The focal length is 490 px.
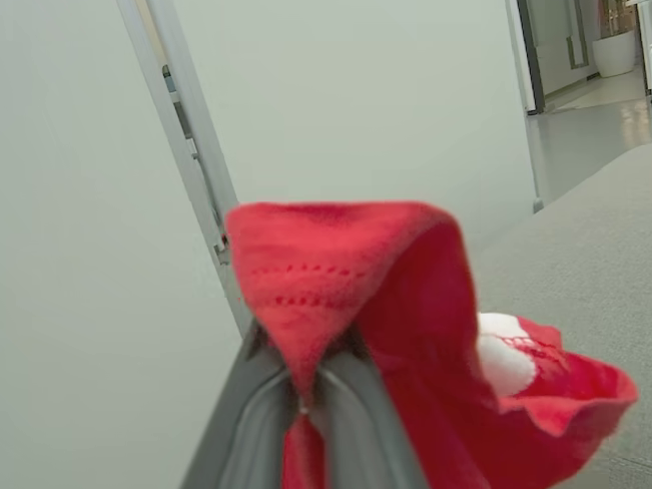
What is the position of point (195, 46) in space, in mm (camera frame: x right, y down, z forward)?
(-210, -319, 779)

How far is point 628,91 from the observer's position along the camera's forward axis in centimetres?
370.7

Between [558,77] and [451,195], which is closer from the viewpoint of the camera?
[451,195]

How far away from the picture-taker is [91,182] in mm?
685

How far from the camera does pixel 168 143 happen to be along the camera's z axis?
75.8 centimetres

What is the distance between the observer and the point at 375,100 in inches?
40.50

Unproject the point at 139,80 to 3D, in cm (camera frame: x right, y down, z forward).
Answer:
(-28.1, -24.8, 72.4)

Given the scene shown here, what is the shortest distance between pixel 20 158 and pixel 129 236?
182 mm

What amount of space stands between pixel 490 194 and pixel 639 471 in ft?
3.135

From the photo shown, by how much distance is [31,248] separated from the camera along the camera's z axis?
2.090 feet

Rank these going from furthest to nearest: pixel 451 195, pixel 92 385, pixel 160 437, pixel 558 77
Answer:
pixel 558 77 > pixel 451 195 > pixel 160 437 > pixel 92 385

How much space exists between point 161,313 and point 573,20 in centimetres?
436.7

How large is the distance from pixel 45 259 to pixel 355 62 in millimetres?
678

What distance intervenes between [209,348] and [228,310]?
7.2 cm

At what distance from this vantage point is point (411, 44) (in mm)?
1084

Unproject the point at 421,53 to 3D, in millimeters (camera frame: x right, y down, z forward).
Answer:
(206, -420, 1103)

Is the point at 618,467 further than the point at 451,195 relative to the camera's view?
No

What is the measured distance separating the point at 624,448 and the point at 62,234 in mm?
694

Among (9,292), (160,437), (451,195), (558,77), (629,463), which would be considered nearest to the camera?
(629,463)

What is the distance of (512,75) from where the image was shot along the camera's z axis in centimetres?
132.6

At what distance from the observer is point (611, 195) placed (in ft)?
2.971

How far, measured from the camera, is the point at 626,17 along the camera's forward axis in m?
3.821
